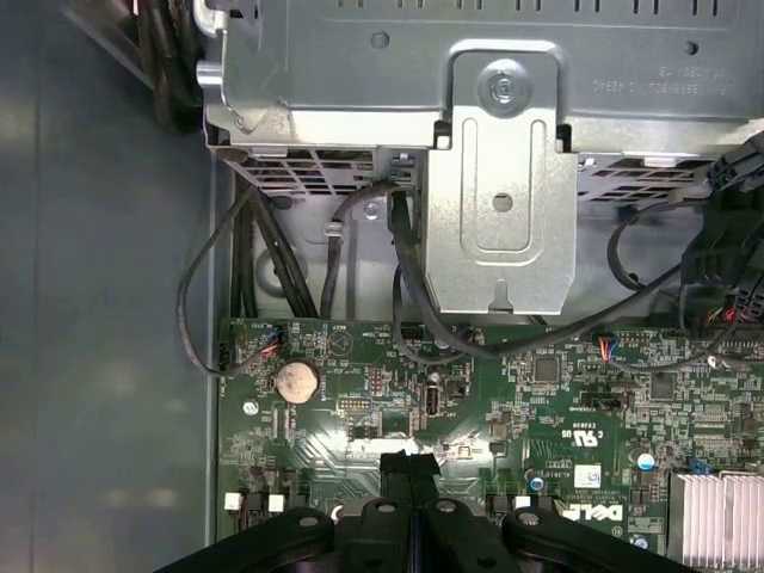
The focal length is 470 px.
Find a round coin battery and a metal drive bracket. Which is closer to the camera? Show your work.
Round coin battery: pixel (295, 380), depth: about 23.0 cm
Metal drive bracket: pixel (501, 179), depth: about 15.2 cm
Comparison: 15.2 < 23.0
Closer to the camera: metal drive bracket
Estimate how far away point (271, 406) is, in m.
0.24
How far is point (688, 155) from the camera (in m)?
0.16
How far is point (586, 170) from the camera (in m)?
0.18
